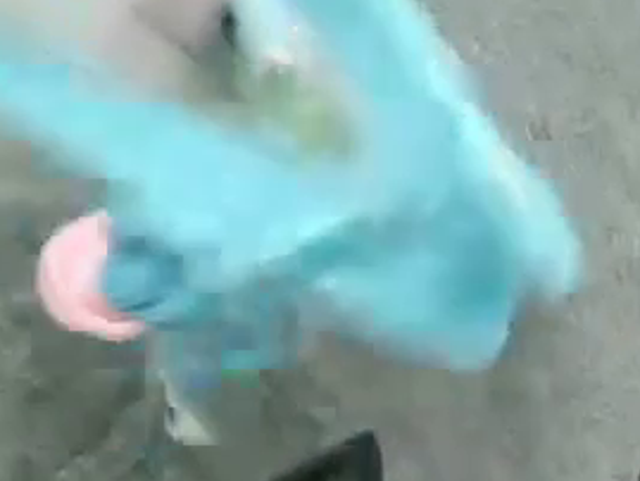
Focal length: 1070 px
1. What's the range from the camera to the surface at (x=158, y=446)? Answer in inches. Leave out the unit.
10.4
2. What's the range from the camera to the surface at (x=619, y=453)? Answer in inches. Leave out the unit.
12.6
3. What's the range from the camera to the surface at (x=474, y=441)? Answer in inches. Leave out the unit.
11.8
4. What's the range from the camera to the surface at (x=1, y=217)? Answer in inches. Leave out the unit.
10.8
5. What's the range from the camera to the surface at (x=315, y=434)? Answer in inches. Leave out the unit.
11.1
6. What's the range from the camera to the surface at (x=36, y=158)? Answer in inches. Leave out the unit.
11.1
